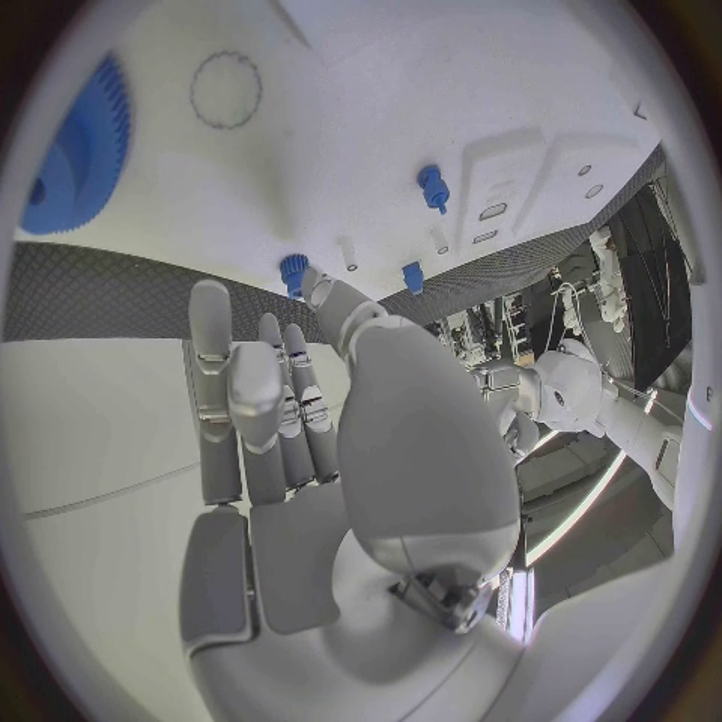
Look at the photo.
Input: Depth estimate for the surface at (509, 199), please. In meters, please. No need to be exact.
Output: ~0.11 meters
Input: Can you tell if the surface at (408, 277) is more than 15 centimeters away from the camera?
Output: yes
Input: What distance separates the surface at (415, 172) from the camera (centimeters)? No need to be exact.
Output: ~9 centimeters
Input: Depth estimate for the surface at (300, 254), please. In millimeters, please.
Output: ~132 millimeters
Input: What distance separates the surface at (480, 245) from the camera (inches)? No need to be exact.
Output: ~7 inches
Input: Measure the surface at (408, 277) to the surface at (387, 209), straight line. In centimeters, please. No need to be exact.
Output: ~9 centimeters
